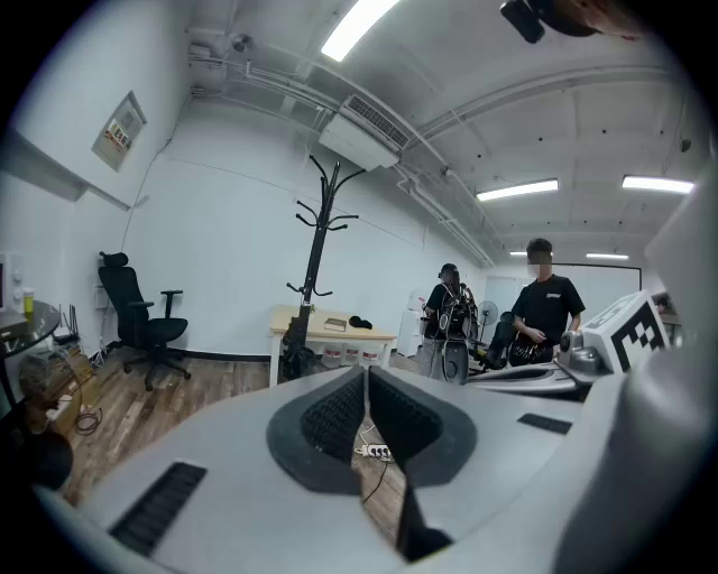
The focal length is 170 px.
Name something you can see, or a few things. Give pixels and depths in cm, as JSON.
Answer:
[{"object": "umbrella", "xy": [297, 354], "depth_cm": 66.2}]

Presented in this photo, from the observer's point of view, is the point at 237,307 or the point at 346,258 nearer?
the point at 237,307

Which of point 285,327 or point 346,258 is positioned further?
point 346,258

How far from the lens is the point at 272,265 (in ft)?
5.890

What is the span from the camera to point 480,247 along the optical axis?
3783mm

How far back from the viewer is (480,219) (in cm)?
377.0

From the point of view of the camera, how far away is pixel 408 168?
216.6 cm

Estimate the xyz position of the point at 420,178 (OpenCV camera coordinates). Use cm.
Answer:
(98.8, -179.8, 248.6)

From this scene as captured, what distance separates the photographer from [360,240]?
2435 mm

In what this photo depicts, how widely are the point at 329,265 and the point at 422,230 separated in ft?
7.019

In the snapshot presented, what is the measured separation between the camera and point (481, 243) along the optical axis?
4.233 m

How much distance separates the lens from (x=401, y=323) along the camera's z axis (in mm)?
3106

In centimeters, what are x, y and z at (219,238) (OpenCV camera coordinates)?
(-148.2, -49.7, 143.5)

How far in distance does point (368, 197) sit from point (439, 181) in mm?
1387

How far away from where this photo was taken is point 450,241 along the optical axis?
391.8cm

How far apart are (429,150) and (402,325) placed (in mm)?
3108

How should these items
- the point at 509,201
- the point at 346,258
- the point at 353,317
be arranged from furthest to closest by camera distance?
the point at 509,201
the point at 346,258
the point at 353,317

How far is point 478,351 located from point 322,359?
2.201 meters
